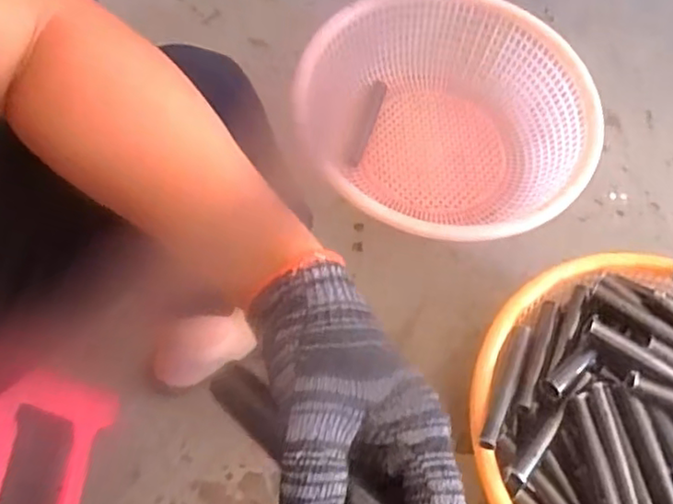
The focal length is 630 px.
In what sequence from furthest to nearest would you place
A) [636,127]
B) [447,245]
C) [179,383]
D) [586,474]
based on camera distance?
[636,127] > [447,245] > [179,383] > [586,474]

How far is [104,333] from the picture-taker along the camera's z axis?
763 millimetres

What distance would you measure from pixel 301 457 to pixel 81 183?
0.186 metres

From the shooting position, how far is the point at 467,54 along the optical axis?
0.943 m

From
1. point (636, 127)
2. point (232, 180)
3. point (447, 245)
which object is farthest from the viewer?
point (636, 127)

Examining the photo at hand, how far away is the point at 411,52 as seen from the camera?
0.950 metres

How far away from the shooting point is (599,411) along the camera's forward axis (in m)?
0.651

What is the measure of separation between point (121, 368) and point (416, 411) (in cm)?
58.4

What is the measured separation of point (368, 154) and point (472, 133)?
163mm

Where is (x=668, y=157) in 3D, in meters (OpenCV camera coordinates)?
(0.508, -0.144, 0.938)

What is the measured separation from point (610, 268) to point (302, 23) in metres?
0.652

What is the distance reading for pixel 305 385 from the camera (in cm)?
25.6

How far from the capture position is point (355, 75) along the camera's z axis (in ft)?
3.063

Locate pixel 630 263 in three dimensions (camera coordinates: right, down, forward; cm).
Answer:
(35.1, 1.4, 74.1)

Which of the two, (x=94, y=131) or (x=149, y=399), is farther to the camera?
(x=149, y=399)

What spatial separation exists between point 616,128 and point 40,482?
2.956 ft

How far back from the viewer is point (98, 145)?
0.313 meters

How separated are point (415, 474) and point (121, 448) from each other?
1.888ft

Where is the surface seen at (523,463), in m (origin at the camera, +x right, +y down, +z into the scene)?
(0.184, 0.208, 0.621)

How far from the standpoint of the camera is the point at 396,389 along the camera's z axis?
26.4cm

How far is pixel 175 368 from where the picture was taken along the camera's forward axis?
2.278 feet

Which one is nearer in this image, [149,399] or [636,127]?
[149,399]

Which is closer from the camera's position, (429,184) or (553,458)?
(553,458)
